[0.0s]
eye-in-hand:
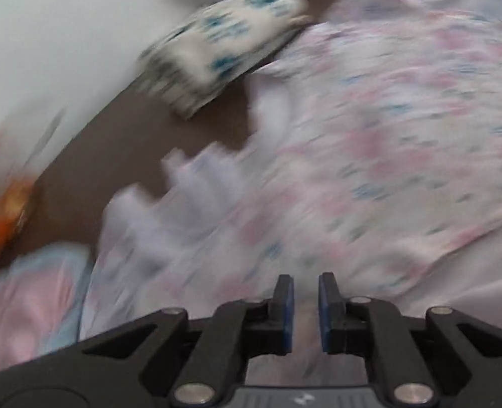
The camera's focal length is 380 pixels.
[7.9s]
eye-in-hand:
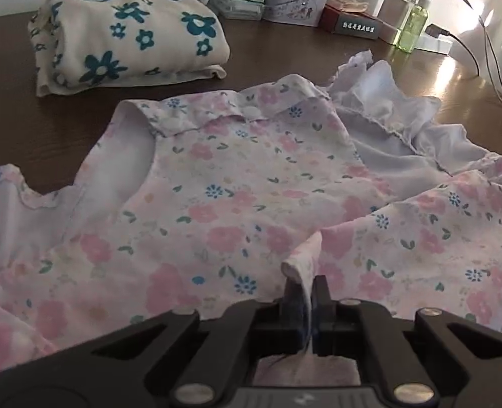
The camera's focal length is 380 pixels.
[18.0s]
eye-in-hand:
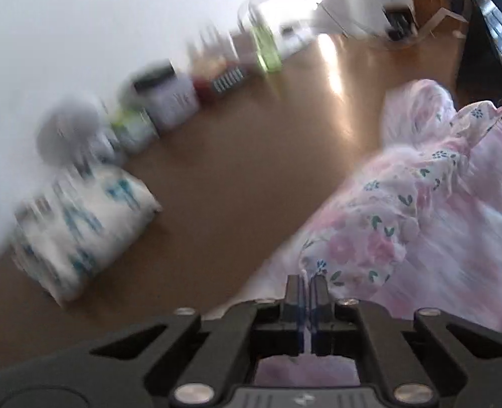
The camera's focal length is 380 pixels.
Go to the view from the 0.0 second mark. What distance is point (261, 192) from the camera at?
0.225 m.
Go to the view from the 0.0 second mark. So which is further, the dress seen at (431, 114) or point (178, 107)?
Point (178, 107).
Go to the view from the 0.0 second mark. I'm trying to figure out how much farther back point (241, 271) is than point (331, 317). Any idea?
0.098 m.
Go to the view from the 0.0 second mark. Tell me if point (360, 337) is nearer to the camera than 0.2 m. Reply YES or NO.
YES.
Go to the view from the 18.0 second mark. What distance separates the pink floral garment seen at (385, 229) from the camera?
0.181 m.
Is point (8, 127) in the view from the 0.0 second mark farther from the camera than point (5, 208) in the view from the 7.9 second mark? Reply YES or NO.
YES.
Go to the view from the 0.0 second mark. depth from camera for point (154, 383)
0.071 m.
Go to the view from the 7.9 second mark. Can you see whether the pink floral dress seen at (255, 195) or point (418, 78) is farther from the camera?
Point (418, 78).
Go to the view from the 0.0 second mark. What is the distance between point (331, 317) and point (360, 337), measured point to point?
0.011 m.
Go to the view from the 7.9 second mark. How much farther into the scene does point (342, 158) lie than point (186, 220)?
0.075 m.
